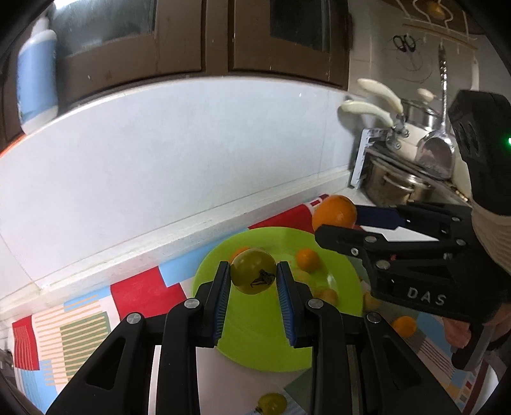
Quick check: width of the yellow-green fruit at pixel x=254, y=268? 2.9 centimeters.
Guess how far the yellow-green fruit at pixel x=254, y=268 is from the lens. 11.1 centimeters.
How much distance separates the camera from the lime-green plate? 18.4 centimeters.
